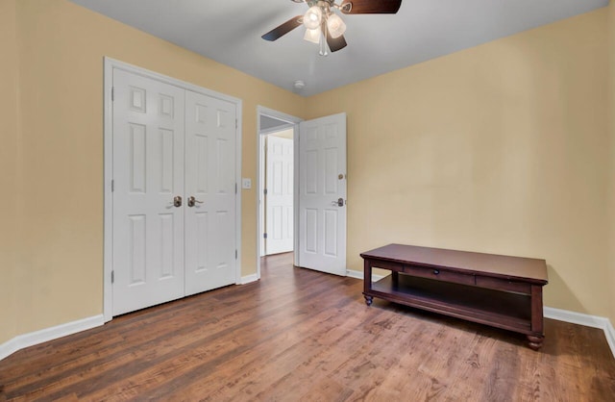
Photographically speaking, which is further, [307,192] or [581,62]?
[307,192]

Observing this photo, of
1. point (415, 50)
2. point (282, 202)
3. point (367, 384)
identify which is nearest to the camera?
point (367, 384)

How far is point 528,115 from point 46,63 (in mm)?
3678

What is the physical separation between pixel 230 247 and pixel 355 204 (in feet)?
5.07

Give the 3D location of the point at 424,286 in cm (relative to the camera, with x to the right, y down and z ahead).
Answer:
(108, 78, 262)

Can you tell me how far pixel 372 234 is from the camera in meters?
3.32

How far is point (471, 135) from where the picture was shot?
2.65 m

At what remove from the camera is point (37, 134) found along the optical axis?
6.31ft

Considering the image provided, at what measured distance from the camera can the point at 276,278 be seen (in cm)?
344

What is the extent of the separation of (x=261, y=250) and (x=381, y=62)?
3.32 m

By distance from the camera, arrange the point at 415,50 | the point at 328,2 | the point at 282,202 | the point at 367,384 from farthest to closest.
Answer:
the point at 282,202, the point at 415,50, the point at 328,2, the point at 367,384

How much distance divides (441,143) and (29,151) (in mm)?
3327

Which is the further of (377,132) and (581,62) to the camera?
(377,132)

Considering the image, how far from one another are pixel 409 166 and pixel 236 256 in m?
2.12

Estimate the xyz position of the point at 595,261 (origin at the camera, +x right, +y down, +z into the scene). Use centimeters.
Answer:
(216, 45, 213)

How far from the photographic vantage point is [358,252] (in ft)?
11.3

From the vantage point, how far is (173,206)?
2641mm

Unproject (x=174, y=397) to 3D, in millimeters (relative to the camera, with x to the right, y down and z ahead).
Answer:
(-649, 959, 1386)

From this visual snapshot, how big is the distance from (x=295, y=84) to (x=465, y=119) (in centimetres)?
194

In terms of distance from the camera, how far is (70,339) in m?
1.97

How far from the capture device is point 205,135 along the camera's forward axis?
2.88 metres

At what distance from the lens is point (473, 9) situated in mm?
2113

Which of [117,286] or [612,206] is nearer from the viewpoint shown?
[612,206]
